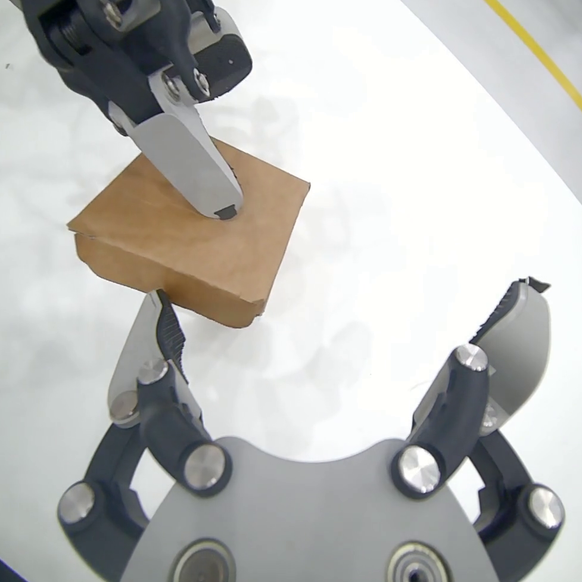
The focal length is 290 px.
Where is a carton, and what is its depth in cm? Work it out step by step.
Position in the image: (131, 218)
Edges: (105, 187), (283, 256)
Span in pixels = √((283 − 105)² + (256 − 187)²) = 191 px
Actual span ≈ 8.0 cm
Distance from the camera = focal length × actual span ÷ span in pixels = 290 × 8.0 ÷ 191 = 12.1 cm
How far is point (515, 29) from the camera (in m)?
1.327
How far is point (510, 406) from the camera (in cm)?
7.5
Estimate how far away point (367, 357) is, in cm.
24.3
